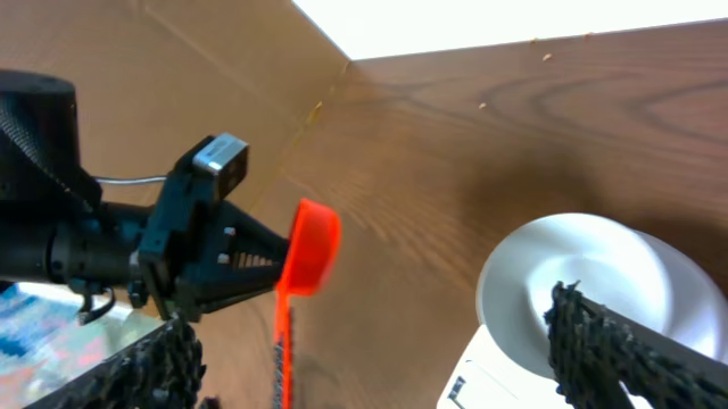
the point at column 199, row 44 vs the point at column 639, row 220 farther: The point at column 199, row 44
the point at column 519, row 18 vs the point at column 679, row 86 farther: The point at column 519, row 18
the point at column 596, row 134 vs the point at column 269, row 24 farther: The point at column 269, row 24
